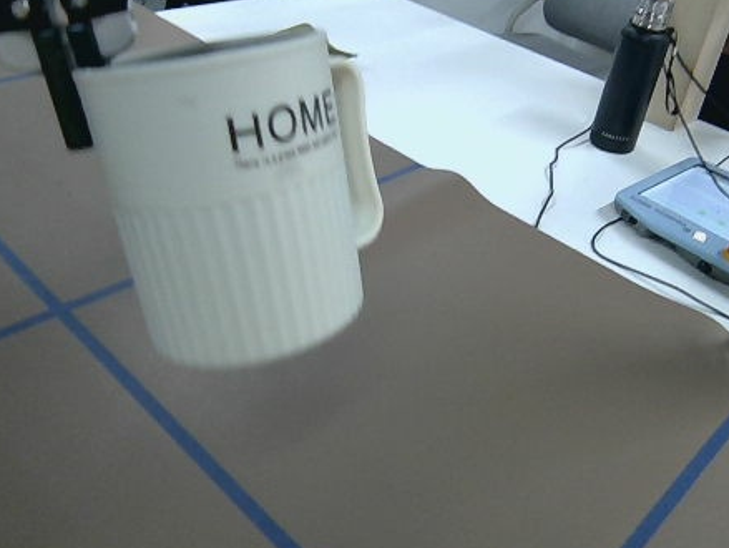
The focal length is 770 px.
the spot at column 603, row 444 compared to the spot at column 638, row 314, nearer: The spot at column 603, row 444.
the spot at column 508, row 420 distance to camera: 53.3 centimeters.
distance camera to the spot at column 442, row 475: 49.0 centimeters.
